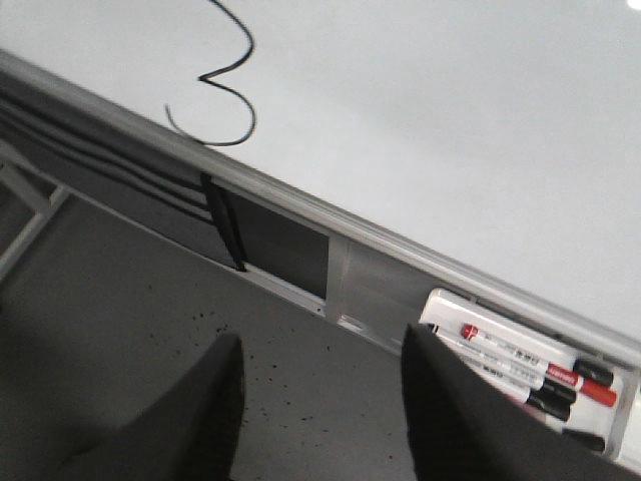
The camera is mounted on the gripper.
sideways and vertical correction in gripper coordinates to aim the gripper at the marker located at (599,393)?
right by 255 mm, then down by 228 mm
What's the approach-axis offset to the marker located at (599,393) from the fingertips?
270 mm
